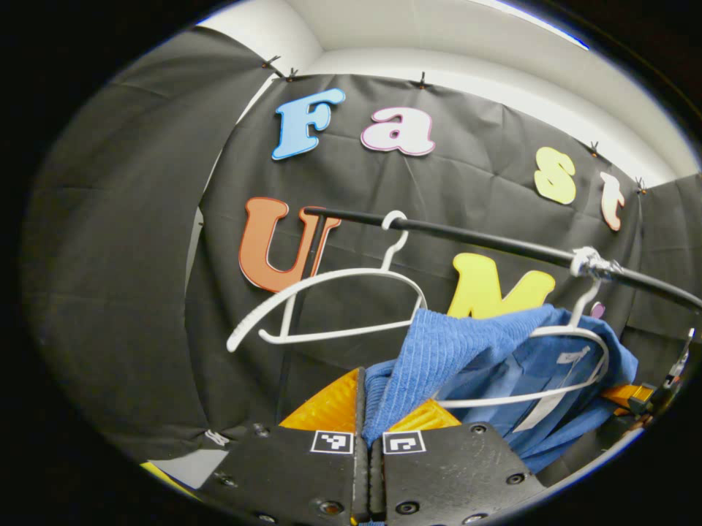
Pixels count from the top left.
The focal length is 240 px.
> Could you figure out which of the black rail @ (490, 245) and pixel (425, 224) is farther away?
pixel (425, 224)
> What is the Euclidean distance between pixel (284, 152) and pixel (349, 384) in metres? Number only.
0.749
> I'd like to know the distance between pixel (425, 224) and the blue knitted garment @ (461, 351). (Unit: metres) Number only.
0.191
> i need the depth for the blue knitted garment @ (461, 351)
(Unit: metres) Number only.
0.103
